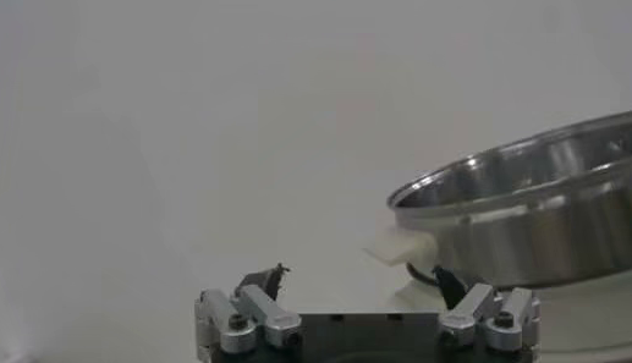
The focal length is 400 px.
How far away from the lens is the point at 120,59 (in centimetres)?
60.0

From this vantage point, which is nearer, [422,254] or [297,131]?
[422,254]

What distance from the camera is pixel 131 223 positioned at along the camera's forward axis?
63.8 cm

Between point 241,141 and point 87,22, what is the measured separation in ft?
0.886

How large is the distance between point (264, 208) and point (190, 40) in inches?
11.03

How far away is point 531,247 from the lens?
0.279m

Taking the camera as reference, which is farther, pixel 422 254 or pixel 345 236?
pixel 345 236

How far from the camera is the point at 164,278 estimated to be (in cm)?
65.9

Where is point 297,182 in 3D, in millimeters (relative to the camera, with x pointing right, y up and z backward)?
(-29, -2, -665)

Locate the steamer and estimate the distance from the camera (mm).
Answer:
(581,212), 263 mm

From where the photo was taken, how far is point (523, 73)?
708 millimetres

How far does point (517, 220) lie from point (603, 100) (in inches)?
25.78

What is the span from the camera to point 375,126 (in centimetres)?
67.1

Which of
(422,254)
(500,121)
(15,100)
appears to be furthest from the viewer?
(500,121)

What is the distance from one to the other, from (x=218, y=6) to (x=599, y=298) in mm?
597

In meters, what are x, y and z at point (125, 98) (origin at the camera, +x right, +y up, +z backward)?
(-0.282, 0.123, -0.609)

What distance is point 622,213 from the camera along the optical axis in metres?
0.259

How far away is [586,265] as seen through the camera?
270 millimetres
